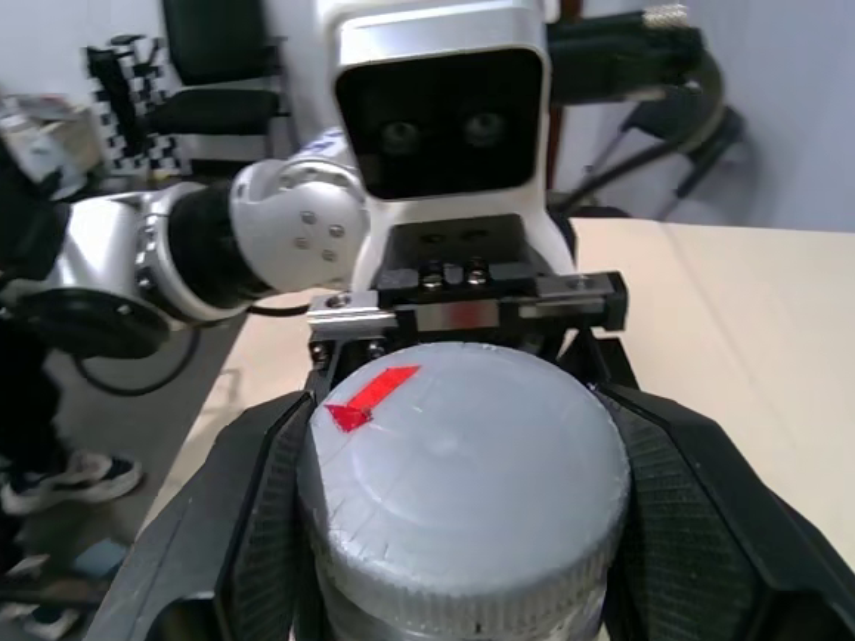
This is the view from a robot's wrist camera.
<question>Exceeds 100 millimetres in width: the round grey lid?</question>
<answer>No</answer>
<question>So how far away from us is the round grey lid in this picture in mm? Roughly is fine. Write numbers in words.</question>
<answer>Seventy-seven millimetres</answer>
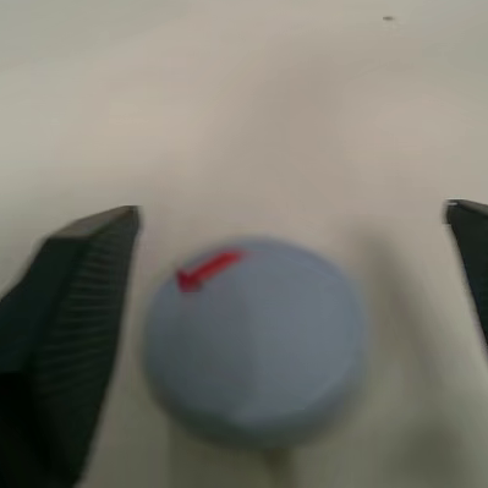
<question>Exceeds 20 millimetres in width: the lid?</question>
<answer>Yes</answer>
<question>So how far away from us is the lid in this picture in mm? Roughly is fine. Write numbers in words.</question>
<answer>Ninety millimetres</answer>
